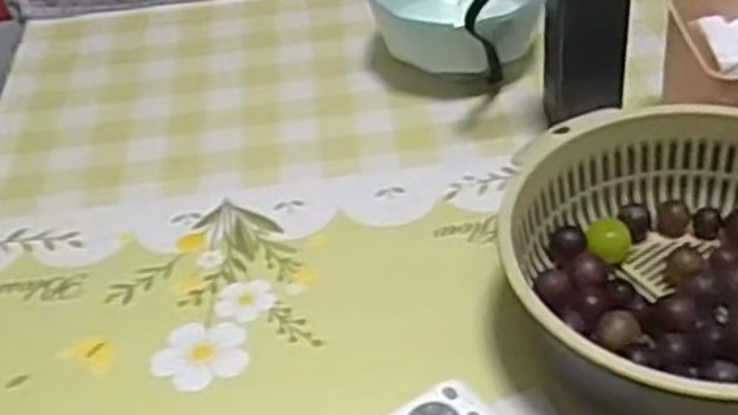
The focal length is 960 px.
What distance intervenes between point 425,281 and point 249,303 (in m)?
0.112

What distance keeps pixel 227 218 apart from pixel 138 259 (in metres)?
0.066

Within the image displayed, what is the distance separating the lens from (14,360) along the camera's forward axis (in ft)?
1.951

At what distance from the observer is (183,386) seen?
56.7 cm

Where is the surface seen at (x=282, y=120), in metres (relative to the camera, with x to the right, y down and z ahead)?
(-0.068, -0.068, 0.765)

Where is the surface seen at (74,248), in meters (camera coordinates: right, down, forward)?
(-0.201, 0.029, 0.677)

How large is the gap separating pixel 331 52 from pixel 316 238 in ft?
0.758

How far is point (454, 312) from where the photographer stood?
1.927 ft

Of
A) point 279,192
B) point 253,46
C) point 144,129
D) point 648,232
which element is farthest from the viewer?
point 253,46

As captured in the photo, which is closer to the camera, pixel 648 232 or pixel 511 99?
pixel 648 232

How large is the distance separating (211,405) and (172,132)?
10.85 inches

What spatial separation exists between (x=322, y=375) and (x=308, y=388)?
0.012 m

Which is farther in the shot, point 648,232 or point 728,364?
point 648,232

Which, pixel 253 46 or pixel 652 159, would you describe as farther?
pixel 253 46

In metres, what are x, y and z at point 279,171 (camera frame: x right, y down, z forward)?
(-0.065, -0.026, 0.718)

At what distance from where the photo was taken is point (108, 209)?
0.703 meters

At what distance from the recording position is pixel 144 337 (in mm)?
599

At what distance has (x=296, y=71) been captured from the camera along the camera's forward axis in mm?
817

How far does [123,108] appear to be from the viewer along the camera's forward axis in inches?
31.38

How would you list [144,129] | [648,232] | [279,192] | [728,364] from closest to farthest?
[728,364] < [648,232] < [279,192] < [144,129]

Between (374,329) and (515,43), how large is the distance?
0.924 ft

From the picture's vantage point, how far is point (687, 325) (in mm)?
524

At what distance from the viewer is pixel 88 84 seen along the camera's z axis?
831 mm
